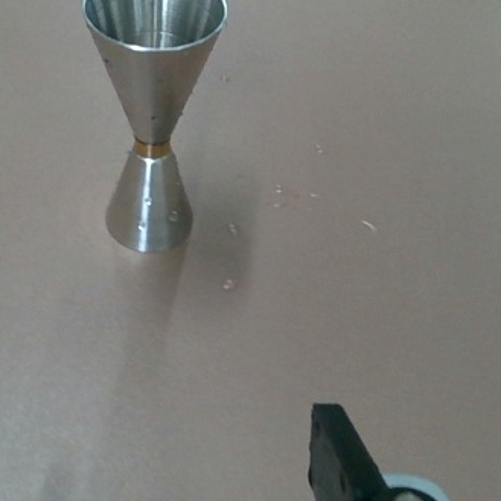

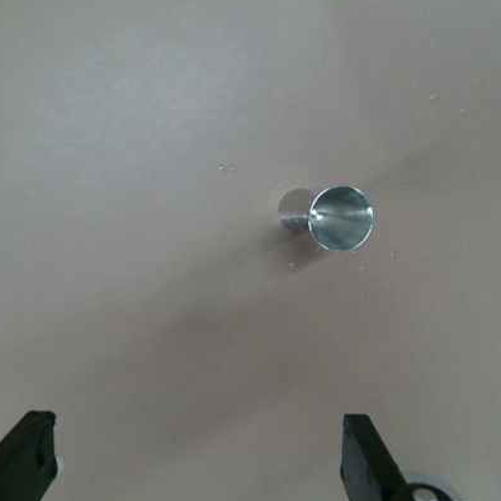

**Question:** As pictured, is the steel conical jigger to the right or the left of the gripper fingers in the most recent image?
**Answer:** Right.

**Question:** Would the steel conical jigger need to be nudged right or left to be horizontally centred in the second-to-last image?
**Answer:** Right.

